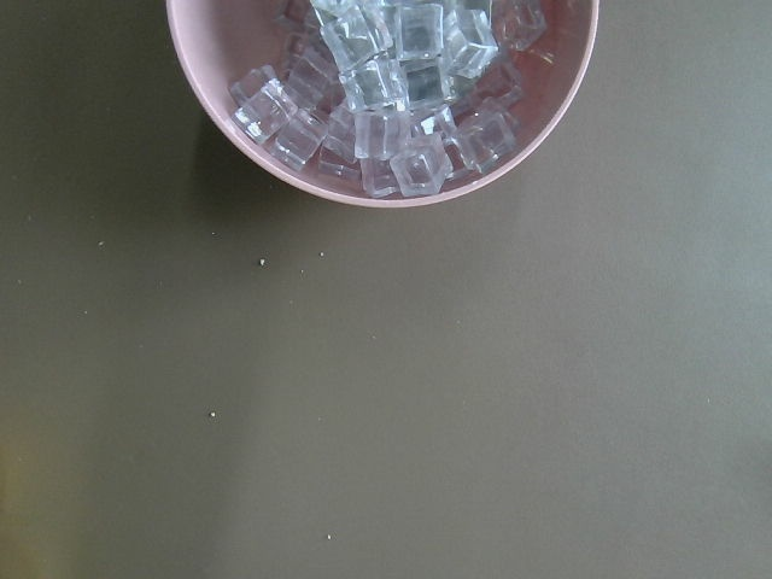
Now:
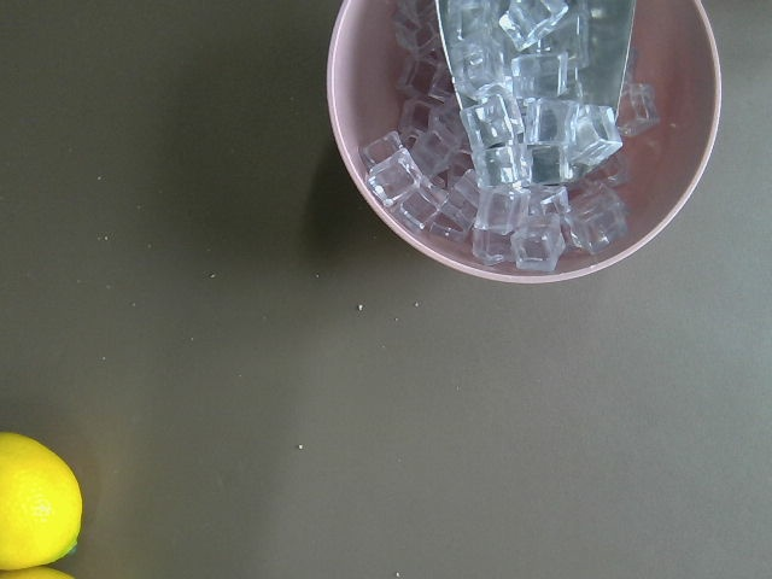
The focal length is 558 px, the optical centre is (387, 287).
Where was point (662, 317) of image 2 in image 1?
[582, 243]
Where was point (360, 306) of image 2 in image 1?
[262, 261]
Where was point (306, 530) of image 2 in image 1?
[229, 499]
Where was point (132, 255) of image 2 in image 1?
[12, 229]
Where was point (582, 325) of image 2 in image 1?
[498, 258]
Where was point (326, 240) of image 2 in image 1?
[219, 194]
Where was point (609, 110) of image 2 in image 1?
[483, 14]
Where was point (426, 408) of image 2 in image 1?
[343, 361]
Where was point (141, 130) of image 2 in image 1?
[8, 95]
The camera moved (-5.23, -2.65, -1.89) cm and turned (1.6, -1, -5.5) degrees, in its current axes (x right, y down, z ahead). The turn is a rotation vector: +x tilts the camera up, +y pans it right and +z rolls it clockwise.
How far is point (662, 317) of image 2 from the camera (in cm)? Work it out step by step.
Same point in image 1: (582, 243)
Lens distortion: small
Without the rotation = (582, 243) rotated by (-1.6, 1, 5.5) degrees = (595, 278)
Shift in x = 595 − 662 = -67 px
Pixels from centre = 595 − 387 = 208 px
Depth = (focal length × move right − pixels from centre × move ahead) ÷ shift = (558 × (-5.23) − 208 × (-1.89)) ÷ (-67) = (-2918.34 − (-393.12)) ÷ (-67) = -2525.22 ÷ (-67) = 37.7 cm
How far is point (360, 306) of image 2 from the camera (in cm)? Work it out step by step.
Same point in image 1: (262, 261)
Lens distortion: small
Without the rotation = (262, 261) rotated by (-1.6, 1, 5.5) degrees = (275, 265)
Shift in x = 275 − 360 = -85 px
Pixels from centre = 275 − 387 = -112 px
Depth = (focal length × move right − pixels from centre × move ahead) ÷ shift = (558 × (-5.23) − (-112) × (-1.89)) ÷ (-85) = (-2918.34 − 211.68) ÷ (-85) = -3130.02 ÷ (-85) = 36.8 cm
